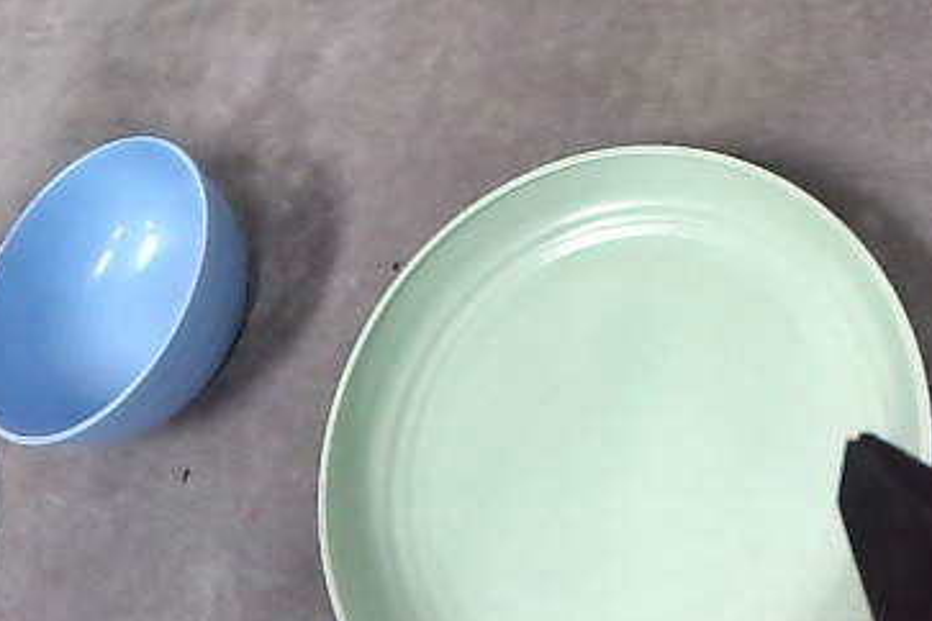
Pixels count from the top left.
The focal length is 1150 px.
> What's the camera's distance to the blue bowl located at <114, 296>?
52.9 cm
> The green plate located at <591, 578> relative to the end effector axis, up/down, as seen from the wrist camera?
down by 16.5 cm
> How far is it, along the gripper's heading, from the fingertips to the green plate located at <591, 578>?
18.4 cm
> How far to the side of the end effector does the blue bowl located at <114, 296> lie?
left by 13.8 cm
